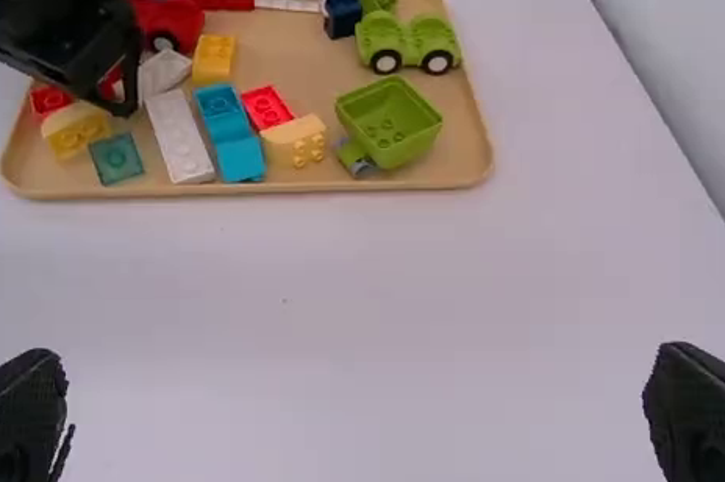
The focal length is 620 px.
> Turning the photo upside down by flipping it top to bottom, on which side would the teal block at column 116, row 159 appear, left or right?
left
> Swinging the camera to the right, is the wooden tray at column 472, row 111 lost from view later or earlier than the middle of the current shot?
later
